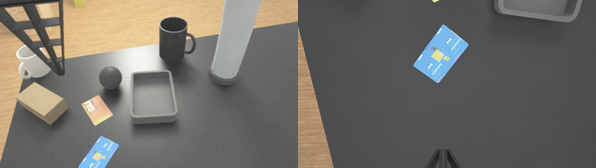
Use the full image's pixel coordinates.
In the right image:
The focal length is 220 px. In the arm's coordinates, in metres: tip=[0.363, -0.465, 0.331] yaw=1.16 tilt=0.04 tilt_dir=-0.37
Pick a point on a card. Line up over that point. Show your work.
Card: pixel (441, 54)
Spot straight below the gripper: (443, 54)
Gap right in the picture ~ -0.005 m
Gap up in the picture ~ 0.000 m
Picture right, in the arm's axes = (cos(yaw), sin(yaw)) = (cos(1.16), sin(1.16)) = (0.399, 0.917)
Picture up, in the arm's axes = (-sin(yaw), cos(yaw)) = (-0.917, 0.399)
Move = gap right * picture right + gap up * picture up = -0.005 * (0.399, 0.917) + 0.000 * (-0.917, 0.399) = (-0.002, -0.005) m
Target = tip + move = (0.363, -0.465) + (-0.002, -0.005) = (0.361, -0.470) m
Distance to move = sqrt((-0.002)**2 + (-0.005)**2) = 0.005 m
Lined up to begin with (within 0.02 m)? 0.005 < 0.02, so yes
